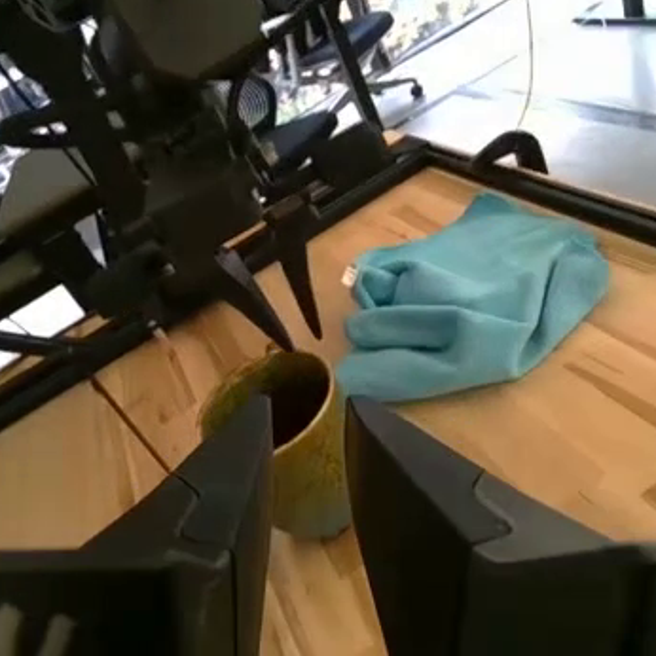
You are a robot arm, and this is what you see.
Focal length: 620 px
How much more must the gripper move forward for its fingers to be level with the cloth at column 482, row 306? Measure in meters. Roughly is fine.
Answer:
approx. 0.38m
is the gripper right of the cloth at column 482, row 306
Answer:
no
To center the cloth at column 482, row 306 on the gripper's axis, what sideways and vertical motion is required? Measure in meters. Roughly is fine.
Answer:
right: 0.17m and down: 0.11m
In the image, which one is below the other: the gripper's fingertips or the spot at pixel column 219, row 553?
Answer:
the spot at pixel column 219, row 553
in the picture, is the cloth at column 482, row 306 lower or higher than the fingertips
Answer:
higher
